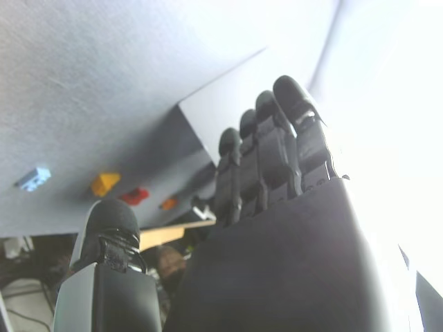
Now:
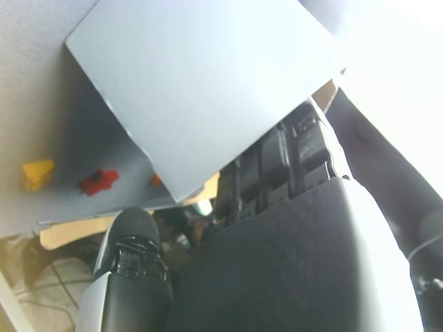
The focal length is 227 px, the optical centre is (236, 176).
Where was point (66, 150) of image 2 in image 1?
[131, 168]
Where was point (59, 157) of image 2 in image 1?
[124, 173]
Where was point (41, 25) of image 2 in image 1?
[171, 93]
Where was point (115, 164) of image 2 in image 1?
[150, 185]
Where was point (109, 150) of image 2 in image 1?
[155, 173]
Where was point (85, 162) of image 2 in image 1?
[134, 180]
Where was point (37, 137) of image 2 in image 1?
[122, 156]
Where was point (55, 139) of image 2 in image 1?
[131, 159]
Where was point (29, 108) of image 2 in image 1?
[133, 136]
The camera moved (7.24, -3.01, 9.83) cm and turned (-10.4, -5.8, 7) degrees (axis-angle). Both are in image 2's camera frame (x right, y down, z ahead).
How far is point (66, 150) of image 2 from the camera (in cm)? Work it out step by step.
Match in image 1: (131, 168)
Lens distortion: small
Without the rotation = (131, 168) rotated by (10.4, 5.8, -7) degrees = (153, 139)
Disparity in x = 153 - 66 = 87 px
Pixels from centre = 153 - 236 = -83 px
Depth = (focal length * move right - pixels from centre * move ahead) / disparity = (227 * 7.24 - (-83) * 9.83) / 87 = (1643.48 - (-815.89)) / 87 = 2459.37 / 87 = 28.3 cm
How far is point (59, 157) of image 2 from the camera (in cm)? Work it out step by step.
Match in image 1: (124, 173)
Lens distortion: small
Without the rotation = (124, 173) rotated by (10.4, 5.8, -7) degrees = (148, 144)
Disparity in x = 148 - 59 = 89 px
Pixels from centre = 148 - 236 = -88 px
Depth = (focal length * move right - pixels from centre * move ahead) / disparity = (227 * 7.24 - (-88) * 9.83) / 89 = (1643.48 - (-865.04)) / 89 = 2508.52 / 89 = 28.2 cm
